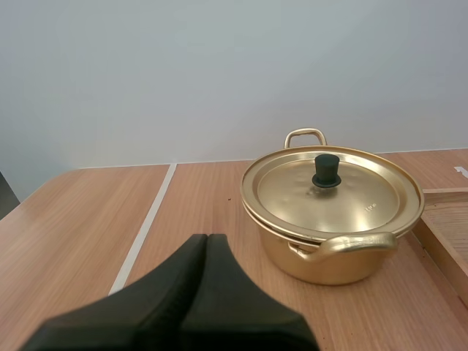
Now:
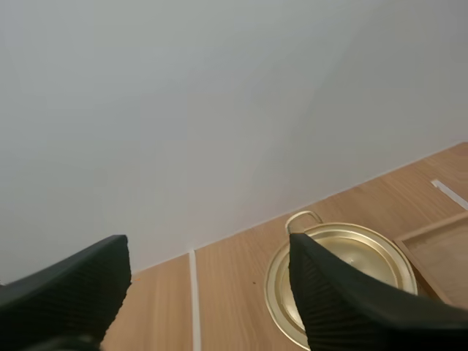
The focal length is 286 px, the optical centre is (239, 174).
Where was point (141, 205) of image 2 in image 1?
[142, 83]
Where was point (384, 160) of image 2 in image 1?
[408, 134]
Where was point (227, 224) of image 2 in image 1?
[222, 146]
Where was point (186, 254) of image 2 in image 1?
[167, 165]
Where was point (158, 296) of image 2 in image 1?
[121, 187]
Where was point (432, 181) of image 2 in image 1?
[455, 167]
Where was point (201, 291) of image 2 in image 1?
[169, 193]
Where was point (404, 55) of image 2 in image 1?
out of view
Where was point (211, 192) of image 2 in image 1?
[219, 97]
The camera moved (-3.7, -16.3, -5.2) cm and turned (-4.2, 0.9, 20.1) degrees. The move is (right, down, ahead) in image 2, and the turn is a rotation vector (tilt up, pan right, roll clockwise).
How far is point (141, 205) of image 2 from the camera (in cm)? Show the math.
Same point in image 1: (142, 83)
Lens distortion: small
Without the rotation = (142, 83) rotated by (4.2, -0.9, -20.1) degrees = (105, 100)
Parallax in y = 100 - 205 = -105 px
Pixels from centre = 100 - 174 = -74 px
Depth = (focal length * move down - pixels from centre * move ahead) / parallax = (286 * (-16.3) - (-74) * (-5.2)) / (-105) = (-4661.8 - 384.8) / (-105) = -5046.6 / (-105) = 48.1 cm
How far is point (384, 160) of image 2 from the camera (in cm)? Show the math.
Same point in image 1: (408, 134)
Lens distortion: small
Without the rotation = (408, 134) rotated by (4.2, -0.9, -20.1) degrees = (378, 57)
Parallax in y = 57 - 160 = -103 px
Pixels from centre = 57 - 174 = -117 px
Depth = (focal length * move down - pixels from centre * move ahead) / parallax = (286 * (-16.3) - (-117) * (-5.2)) / (-103) = (-4661.8 - 608.4) / (-103) = -5270.2 / (-103) = 51.2 cm
